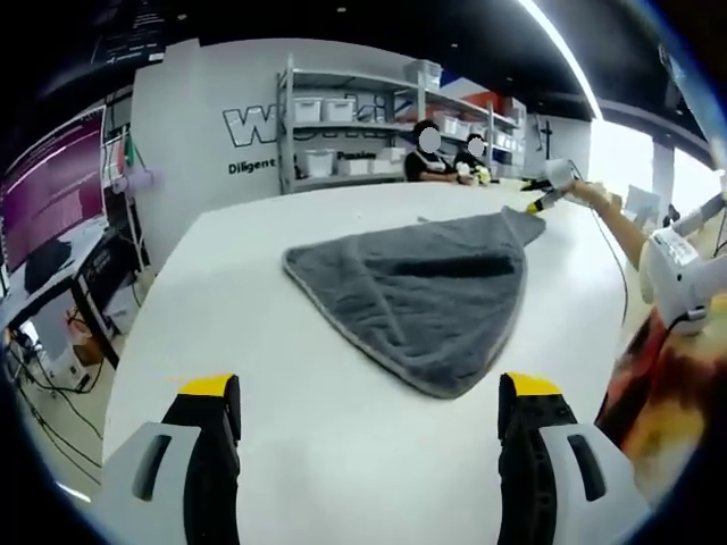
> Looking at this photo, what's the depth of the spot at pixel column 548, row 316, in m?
around 0.227 meters
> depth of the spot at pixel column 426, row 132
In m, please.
around 1.666 meters
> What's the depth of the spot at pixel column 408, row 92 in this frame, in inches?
around 96.5 inches
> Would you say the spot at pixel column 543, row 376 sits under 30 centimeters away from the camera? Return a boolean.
true
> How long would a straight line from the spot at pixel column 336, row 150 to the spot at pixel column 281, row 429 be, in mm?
around 3015 millimeters
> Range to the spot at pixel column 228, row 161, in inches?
around 81.7 inches
